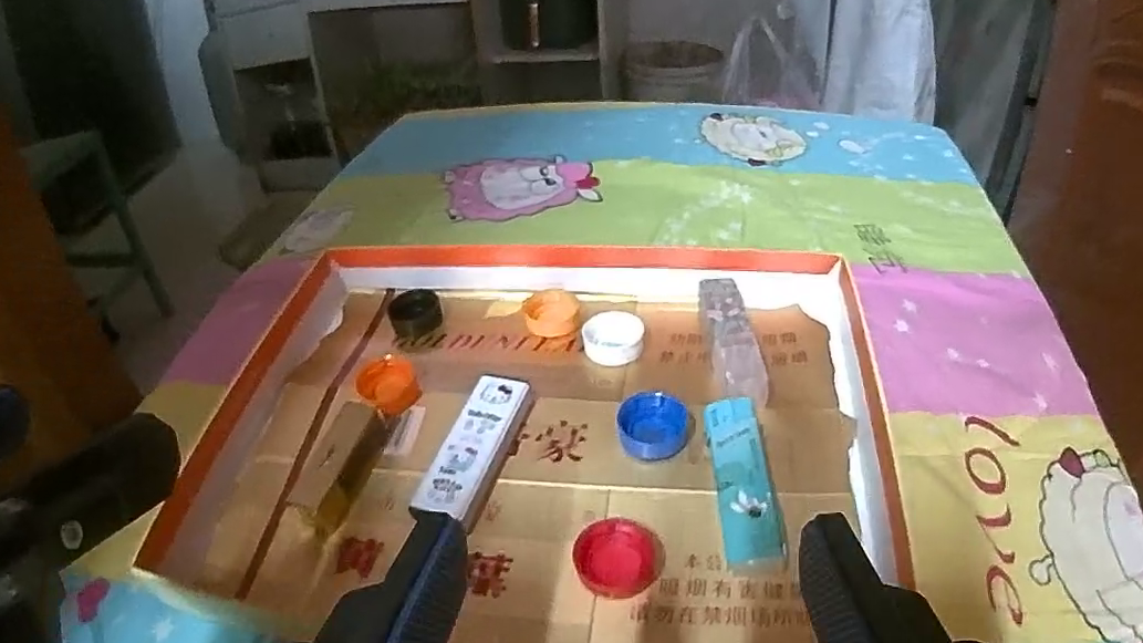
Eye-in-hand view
**Question:** If the photo were cut along a vertical line running between the black cap seen at column 415, row 311 and the red cap seen at column 614, row 555, which piece would hold the red cap seen at column 614, row 555, the left or right one?
**Answer:** Right

**Question:** In photo terms, if a rope tied to the shallow cardboard tray seen at column 861, row 353 is pulled leftwards, does the shallow cardboard tray seen at column 861, row 353 move away from the centre or toward the centre?
**Answer:** Toward the centre

**Question:** Suppose the image is mirrored across its vertical midline. Is the teal box seen at column 745, row 480 then left or right of centre?
**Answer:** Left

**Question:** Panning which way, right or left, would be sensible if you want the shallow cardboard tray seen at column 861, row 353 centred in the shot?
**Answer:** Right

**Question:** Which way in the image would the blue cap seen at column 653, row 422 need to slide to cover the black cap seen at column 415, row 311, right or left?
**Answer:** Left

